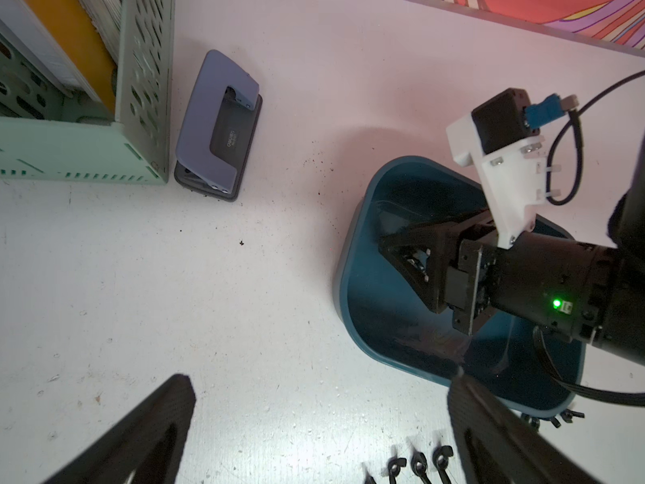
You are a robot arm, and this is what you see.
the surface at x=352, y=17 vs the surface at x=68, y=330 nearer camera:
The surface at x=68, y=330.
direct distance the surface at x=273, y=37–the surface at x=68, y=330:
0.320 m.
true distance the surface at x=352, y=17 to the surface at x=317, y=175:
0.195 m.
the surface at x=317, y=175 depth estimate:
0.280 m.
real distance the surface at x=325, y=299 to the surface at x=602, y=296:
0.193 m.
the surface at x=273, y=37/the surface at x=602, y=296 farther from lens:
The surface at x=273, y=37.
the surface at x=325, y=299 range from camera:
0.266 m.
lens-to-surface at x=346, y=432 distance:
0.256 m.
